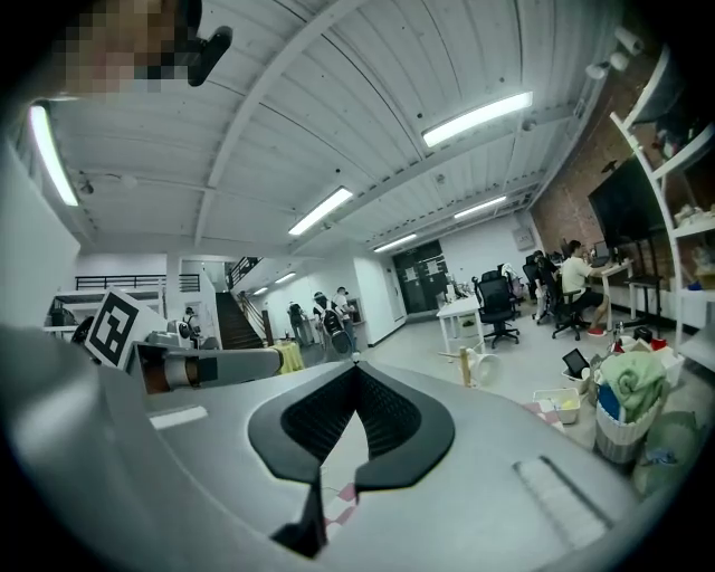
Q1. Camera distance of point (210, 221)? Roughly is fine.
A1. around 7 feet

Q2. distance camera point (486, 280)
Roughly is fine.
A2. around 8 feet

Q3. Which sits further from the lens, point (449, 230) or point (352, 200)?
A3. point (449, 230)

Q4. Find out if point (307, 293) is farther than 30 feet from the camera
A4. nope

